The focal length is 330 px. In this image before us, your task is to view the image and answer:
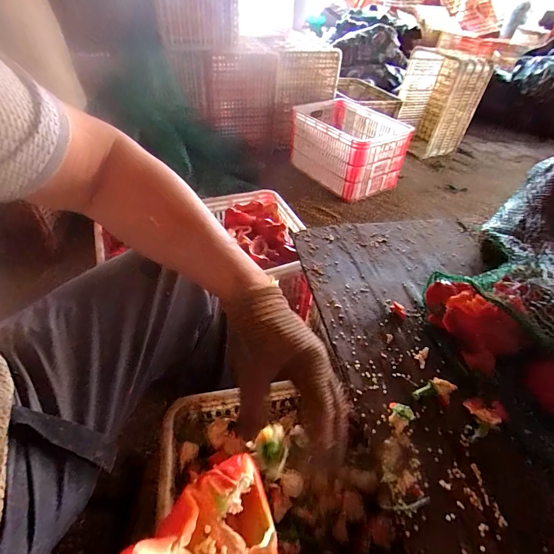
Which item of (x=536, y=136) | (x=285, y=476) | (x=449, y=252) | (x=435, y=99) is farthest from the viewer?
(x=536, y=136)

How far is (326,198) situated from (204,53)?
789 mm

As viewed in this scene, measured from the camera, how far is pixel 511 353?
503 mm

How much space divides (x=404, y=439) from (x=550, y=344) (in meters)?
0.253

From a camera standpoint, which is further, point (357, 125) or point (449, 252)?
point (357, 125)

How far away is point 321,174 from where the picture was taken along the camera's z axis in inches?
62.29

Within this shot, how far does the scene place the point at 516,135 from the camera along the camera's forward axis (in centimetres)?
215.2

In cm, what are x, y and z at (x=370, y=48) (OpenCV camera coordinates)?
(64.1, -156.5, 229.2)

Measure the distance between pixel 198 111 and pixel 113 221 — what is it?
141.3 centimetres

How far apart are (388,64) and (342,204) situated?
1457mm

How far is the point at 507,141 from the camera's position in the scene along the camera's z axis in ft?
6.999

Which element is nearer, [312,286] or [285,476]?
[285,476]

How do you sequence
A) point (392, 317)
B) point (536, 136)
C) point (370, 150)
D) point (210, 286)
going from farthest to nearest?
point (536, 136) → point (370, 150) → point (392, 317) → point (210, 286)

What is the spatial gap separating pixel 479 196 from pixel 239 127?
4.018 ft

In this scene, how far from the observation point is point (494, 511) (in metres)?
0.390

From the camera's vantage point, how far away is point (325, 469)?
0.517 meters

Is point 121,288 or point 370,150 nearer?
point 121,288

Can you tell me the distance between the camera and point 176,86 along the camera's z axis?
1.460 metres

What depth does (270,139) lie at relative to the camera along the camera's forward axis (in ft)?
5.662

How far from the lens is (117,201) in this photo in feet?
1.177

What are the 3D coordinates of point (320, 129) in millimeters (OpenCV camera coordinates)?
(188, -635, 1438)

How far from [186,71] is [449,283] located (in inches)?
53.48

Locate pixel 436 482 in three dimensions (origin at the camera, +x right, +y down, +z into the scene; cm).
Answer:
(19.5, 25.1, 41.0)
